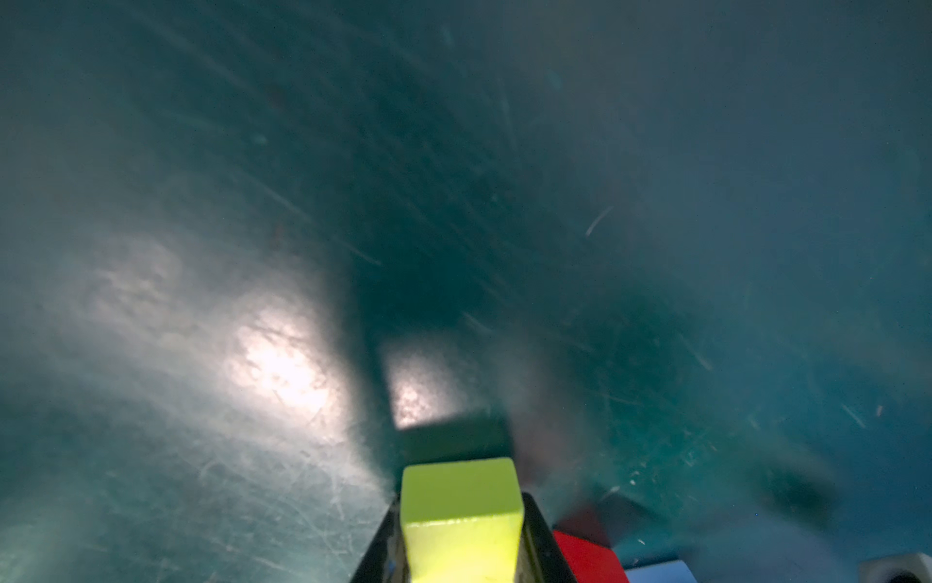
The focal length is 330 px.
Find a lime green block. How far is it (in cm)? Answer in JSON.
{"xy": [461, 499], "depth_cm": 8.1}
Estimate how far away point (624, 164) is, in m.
0.06
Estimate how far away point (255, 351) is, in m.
0.07
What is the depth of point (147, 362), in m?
0.06
